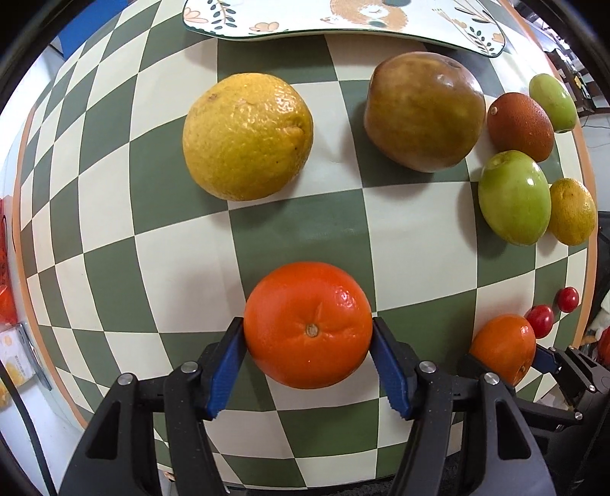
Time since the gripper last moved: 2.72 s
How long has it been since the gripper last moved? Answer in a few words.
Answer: 2.72 seconds
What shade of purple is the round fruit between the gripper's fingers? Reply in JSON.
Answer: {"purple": false, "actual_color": "reddish-orange"}
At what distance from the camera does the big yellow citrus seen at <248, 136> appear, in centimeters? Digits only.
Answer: 8.0
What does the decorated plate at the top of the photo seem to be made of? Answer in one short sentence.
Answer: It seems to be made of glazed ceramic.
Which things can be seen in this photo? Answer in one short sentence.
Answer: There are orange, yellow, green, brown and small red fruits, a decorated plate, a checked surface and a black gripper with blue pads.
